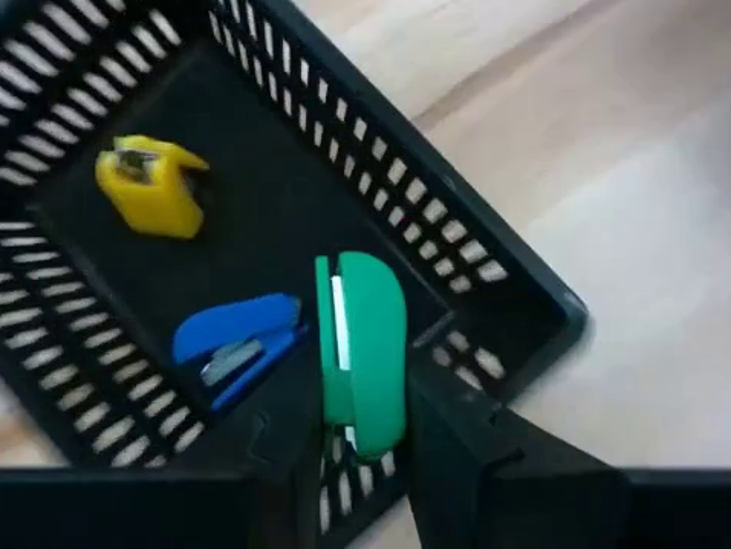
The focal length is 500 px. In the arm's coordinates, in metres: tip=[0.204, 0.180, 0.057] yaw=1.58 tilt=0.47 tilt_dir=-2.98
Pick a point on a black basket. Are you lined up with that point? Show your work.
Black basket: at (0, 167)
Going straight down, the gripper lands at: (357, 364)
Error right in the image ≈ -0.113 m
Error up in the image ≈ 0.060 m
Image right, in the arm's axes = (cos(yaw), sin(yaw)) = (cos(1.58), sin(1.58)) = (-0.009, 1.000)
Image up, in the arm's axes = (-sin(yaw), cos(yaw)) = (-1.000, -0.009)
Move = error right × image right + error up × image up = -0.113 × (-0.009, 1.000) + 0.060 × (-1.000, -0.009) = (-0.059, -0.114) m
New position = tip + move = (0.204, 0.180) + (-0.059, -0.114) = (0.145, 0.066) m
Distance to move = √((-0.059)² + (-0.114)²) = 0.128 m
Lined up (within 0.02 m)? 0.128 ≥ 0.02, so no
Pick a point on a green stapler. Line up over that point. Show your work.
Green stapler: at (363, 358)
Going straight down, the gripper lands at: (357, 364)
Error right in the image ≈ 0.000 m
Error up in the image ≈ 0.002 m
Image right, in the arm's axes = (cos(yaw), sin(yaw)) = (cos(1.58), sin(1.58)) = (-0.009, 1.000)
Image up, in the arm's axes = (-sin(yaw), cos(yaw)) = (-1.000, -0.009)
Move = error right × image right + error up × image up = 0.000 × (-0.009, 1.000) + 0.002 × (-1.000, -0.009) = (-0.002, 0.000) m
New position = tip + move = (0.204, 0.180) + (-0.002, 0.000) = (0.202, 0.180) m
Distance to move = √((-0.002)² + 0.000²) = 0.002 m
Already lined up (within 0.02 m)? 0.002 < 0.02, so yes
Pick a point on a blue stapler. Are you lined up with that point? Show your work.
Blue stapler: at (234, 343)
Going straight down, the gripper lands at: (357, 364)
Error right in the image ≈ -0.038 m
Error up in the image ≈ 0.004 m
Image right, in the arm's axes = (cos(yaw), sin(yaw)) = (cos(1.58), sin(1.58)) = (-0.009, 1.000)
Image up, in the arm's axes = (-sin(yaw), cos(yaw)) = (-1.000, -0.009)
Move = error right × image right + error up × image up = -0.038 × (-0.009, 1.000) + 0.004 × (-1.000, -0.009) = (-0.004, -0.038) m
New position = tip + move = (0.204, 0.180) + (-0.004, -0.038) = (0.200, 0.142) m
Distance to move = √((-0.004)² + (-0.038)²) = 0.038 m
Lined up (within 0.02 m)? 0.038 ≥ 0.02, so no
